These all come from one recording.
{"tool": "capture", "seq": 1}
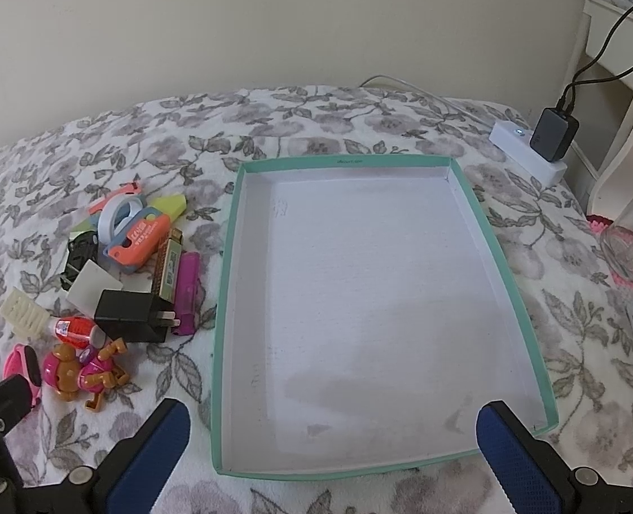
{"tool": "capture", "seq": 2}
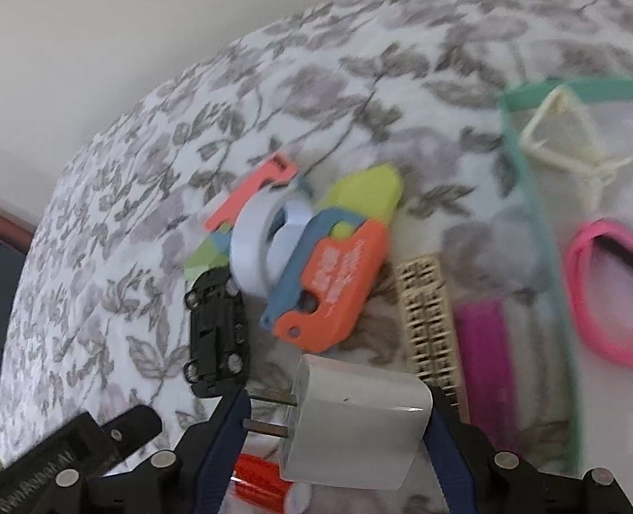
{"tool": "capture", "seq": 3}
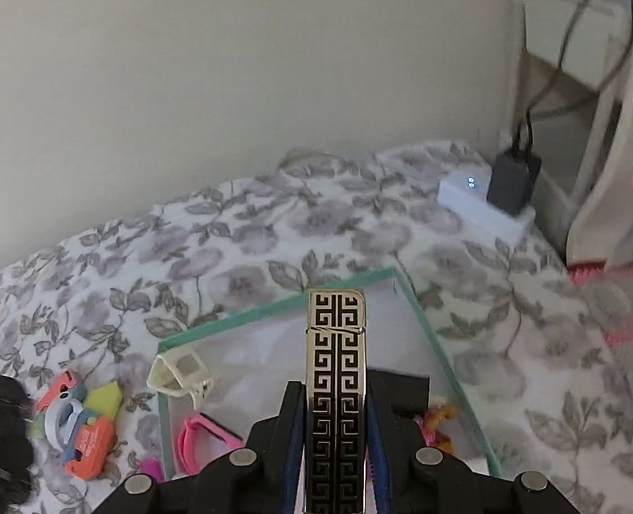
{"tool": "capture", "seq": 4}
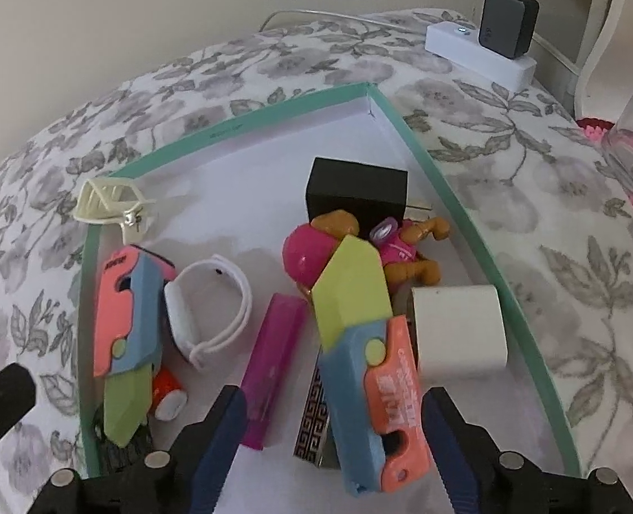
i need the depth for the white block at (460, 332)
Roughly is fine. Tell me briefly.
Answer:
14cm, roughly.
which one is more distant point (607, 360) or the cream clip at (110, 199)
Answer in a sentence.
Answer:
I'd go with the cream clip at (110, 199).
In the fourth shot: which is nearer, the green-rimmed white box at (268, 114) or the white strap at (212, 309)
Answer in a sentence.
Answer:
The white strap sits closer.
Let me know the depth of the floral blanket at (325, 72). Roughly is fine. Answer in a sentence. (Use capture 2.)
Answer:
It's roughly 27cm from the lens.
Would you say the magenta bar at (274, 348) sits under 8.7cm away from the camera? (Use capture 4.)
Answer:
no
